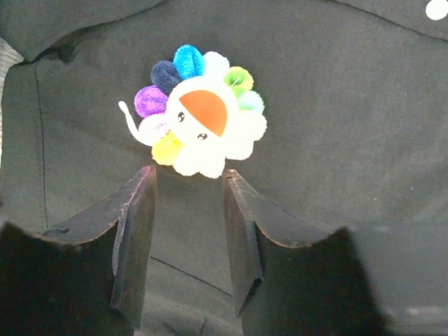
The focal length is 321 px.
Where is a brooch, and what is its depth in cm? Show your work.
Pixel: (197, 111)
Edge pixels: (155, 65), (240, 160)
Size in pixels = sqrt((240 - 155)**2 + (160 - 65)**2) = 127 px
Physical size ~ 7.0 cm
Depth = focal length * physical size / size in pixels = 321 * 7.0 / 127 = 17.7 cm
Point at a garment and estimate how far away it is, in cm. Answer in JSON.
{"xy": [339, 108], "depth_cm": 18.5}
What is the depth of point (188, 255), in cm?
19.9
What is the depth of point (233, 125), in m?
0.174
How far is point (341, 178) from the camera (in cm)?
18.9
